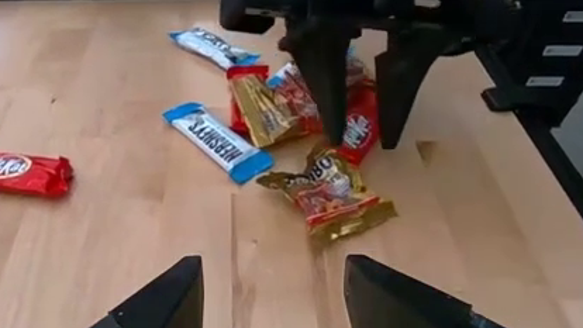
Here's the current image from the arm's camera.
Question: The gripper needs to line up with the red candy bar at (9, 172); what side-to-side move does that take? Answer in mm. Roughly is fine.
Answer: 164mm to the left

Question: How far does the arm still need to advance before the fingertips are even with the red candy bar at (9, 172)? Answer in mm. Roughly is fine.
Answer: ~207mm

